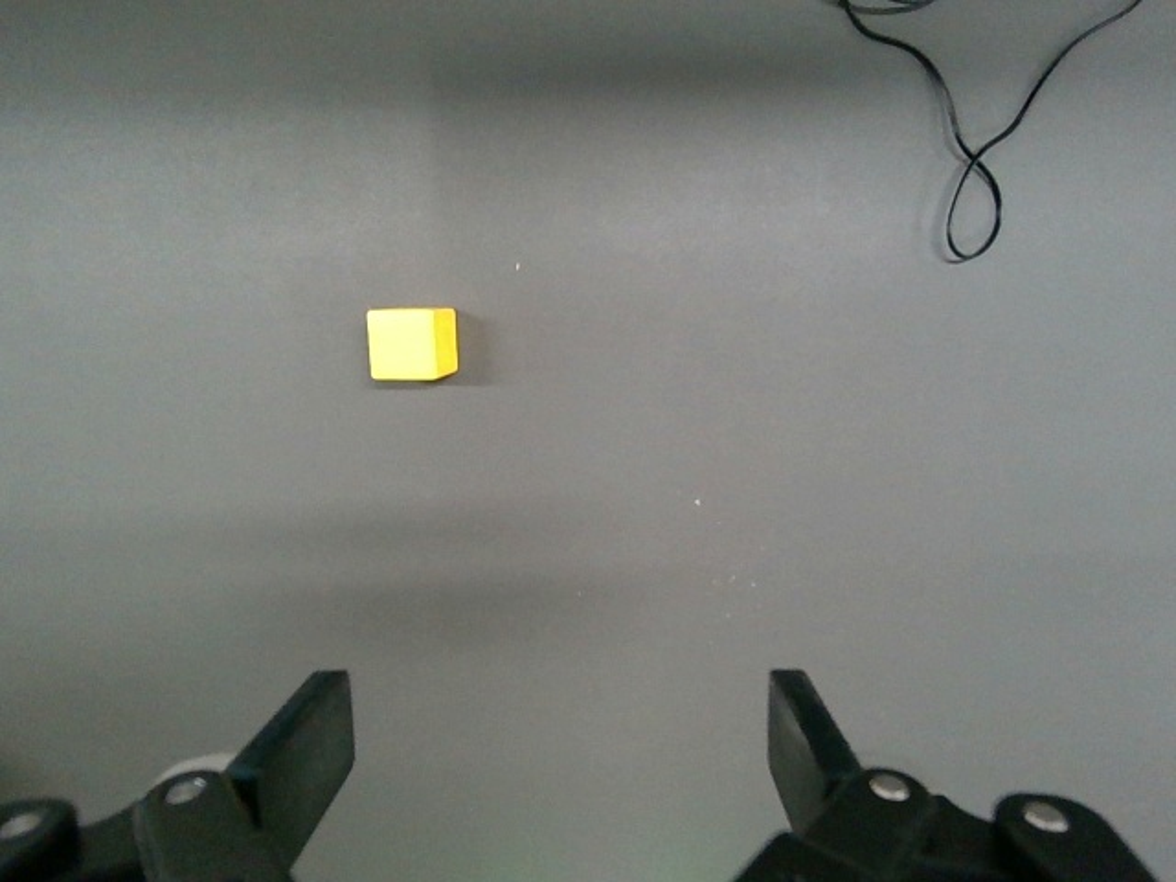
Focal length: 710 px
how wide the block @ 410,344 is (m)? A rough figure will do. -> 0.07 m
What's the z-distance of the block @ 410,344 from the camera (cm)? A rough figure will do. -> 51 cm
